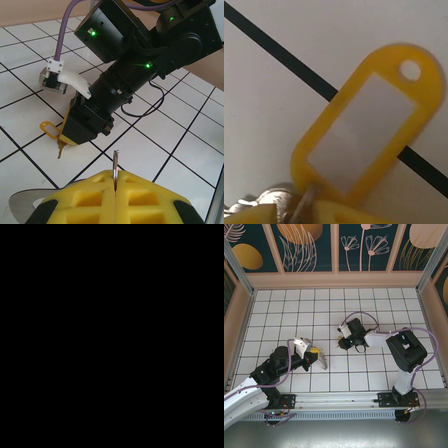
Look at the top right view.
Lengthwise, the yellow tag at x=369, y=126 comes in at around 5 centimetres.
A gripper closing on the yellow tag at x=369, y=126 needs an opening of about 2 centimetres.
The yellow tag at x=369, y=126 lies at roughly 9 centimetres from the camera.
